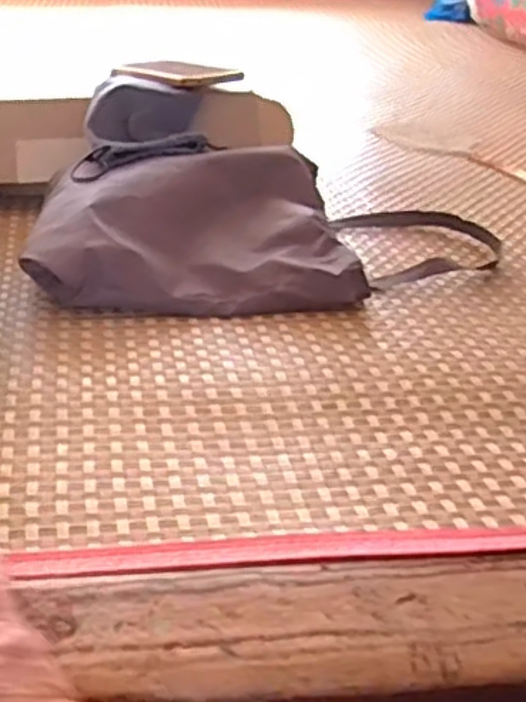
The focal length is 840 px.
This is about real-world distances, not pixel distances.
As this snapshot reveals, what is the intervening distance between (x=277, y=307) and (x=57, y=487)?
245 millimetres

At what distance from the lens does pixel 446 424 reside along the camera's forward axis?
1.855ft

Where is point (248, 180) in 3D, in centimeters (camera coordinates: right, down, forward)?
(-1.3, -15.6, 75.3)

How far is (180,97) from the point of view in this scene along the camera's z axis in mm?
792

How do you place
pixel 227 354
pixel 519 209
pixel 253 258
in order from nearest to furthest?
pixel 227 354 → pixel 253 258 → pixel 519 209

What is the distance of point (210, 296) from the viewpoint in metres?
0.66

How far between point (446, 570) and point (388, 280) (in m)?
0.31

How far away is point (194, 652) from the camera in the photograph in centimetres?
40.0

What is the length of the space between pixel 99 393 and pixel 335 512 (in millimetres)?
174

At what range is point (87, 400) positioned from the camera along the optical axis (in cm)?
54.7

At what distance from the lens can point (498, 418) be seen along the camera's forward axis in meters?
0.57

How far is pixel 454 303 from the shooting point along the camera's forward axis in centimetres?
69.6

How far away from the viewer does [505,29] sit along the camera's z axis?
1.57 m

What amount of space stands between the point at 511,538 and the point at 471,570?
0.04 metres

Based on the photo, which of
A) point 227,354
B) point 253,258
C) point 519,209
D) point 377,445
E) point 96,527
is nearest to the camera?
point 96,527

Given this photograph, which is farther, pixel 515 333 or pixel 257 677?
pixel 515 333

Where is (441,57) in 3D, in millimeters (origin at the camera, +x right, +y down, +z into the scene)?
(367, -609, 1732)

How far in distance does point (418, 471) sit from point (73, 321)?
0.899 ft

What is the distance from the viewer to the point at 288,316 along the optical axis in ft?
2.16

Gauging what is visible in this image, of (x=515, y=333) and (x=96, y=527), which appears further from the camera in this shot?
(x=515, y=333)

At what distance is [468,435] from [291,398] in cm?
11.4

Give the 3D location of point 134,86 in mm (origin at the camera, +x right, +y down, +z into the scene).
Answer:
(-123, -255, 779)
